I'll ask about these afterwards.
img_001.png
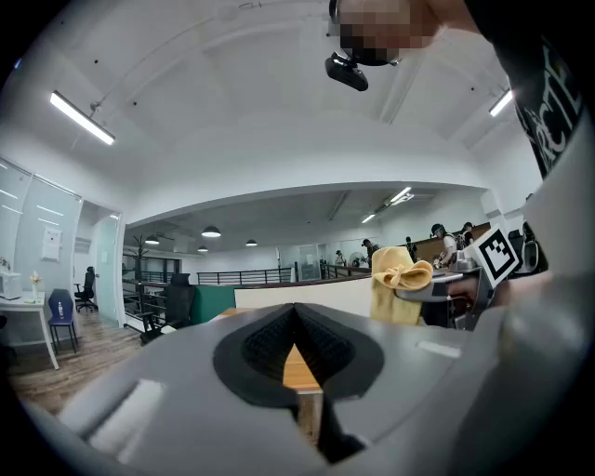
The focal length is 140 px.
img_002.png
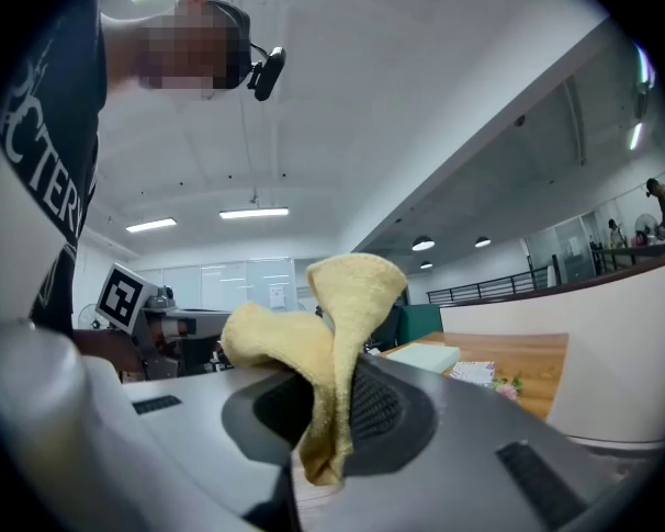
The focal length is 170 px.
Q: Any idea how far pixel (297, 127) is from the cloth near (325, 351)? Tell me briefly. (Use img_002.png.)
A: Close to 3.042 meters.
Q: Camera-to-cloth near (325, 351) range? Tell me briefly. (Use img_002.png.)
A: The camera is 0.091 meters from the cloth near (325, 351).
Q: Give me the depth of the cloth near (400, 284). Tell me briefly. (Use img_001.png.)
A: About 0.165 meters.
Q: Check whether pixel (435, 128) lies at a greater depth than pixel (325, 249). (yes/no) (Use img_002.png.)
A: no
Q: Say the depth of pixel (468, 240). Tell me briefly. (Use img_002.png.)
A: I'd estimate 4.423 meters.
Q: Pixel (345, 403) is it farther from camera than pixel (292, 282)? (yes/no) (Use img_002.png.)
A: no
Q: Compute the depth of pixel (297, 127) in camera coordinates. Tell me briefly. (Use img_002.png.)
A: Roughly 2.122 meters from the viewpoint.
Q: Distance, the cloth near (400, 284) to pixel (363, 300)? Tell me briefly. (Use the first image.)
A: Around 1.497 meters.
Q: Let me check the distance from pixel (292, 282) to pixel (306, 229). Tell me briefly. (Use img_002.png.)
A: ~1.334 meters
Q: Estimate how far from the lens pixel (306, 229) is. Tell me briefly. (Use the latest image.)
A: I'd estimate 3.974 meters.
